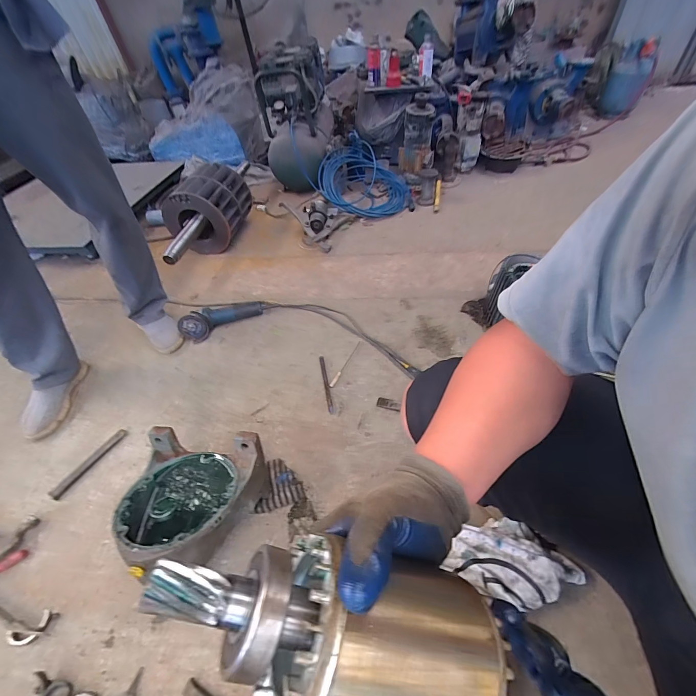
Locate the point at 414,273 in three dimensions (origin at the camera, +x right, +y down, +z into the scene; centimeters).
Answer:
(24.9, -27.8, 122.0)

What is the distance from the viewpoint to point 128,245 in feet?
3.129

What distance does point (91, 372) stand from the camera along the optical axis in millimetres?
1100

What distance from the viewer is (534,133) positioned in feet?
4.974

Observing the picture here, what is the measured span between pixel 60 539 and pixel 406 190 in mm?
1671

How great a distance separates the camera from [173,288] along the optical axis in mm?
1287

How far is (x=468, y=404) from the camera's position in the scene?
308 mm

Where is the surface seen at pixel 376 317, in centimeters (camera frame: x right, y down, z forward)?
(9.6, -10.3, 111.5)

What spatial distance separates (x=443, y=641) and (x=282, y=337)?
0.981 metres

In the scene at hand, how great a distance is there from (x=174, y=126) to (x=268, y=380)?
1.663 m

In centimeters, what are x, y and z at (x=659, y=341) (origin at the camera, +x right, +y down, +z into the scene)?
(20.3, -0.4, 21.0)

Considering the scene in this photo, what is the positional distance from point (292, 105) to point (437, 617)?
1.692 metres

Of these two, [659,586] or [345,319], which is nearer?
[659,586]

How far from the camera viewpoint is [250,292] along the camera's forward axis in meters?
1.299

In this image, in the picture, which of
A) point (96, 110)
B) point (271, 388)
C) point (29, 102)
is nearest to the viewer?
point (29, 102)

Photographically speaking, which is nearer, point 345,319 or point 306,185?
point 345,319

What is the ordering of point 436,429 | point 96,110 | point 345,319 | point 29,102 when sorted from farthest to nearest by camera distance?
point 96,110 > point 345,319 > point 29,102 > point 436,429

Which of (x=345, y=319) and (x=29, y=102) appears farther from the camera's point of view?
(x=345, y=319)

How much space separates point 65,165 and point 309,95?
1.138m

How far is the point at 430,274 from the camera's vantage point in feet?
3.951

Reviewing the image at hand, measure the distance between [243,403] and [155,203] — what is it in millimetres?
1458

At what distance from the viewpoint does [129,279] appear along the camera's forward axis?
3.324 feet

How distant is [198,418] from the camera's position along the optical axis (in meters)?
0.942
